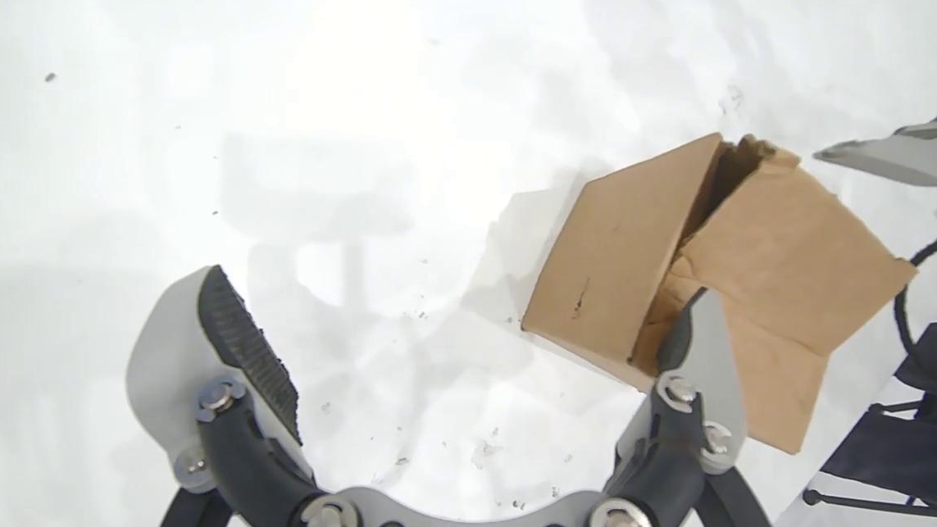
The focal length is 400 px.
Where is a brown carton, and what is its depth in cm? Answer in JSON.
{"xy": [739, 222], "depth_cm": 11.4}
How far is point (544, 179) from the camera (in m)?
0.19
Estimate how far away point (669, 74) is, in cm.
21.3
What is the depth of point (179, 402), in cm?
6.7
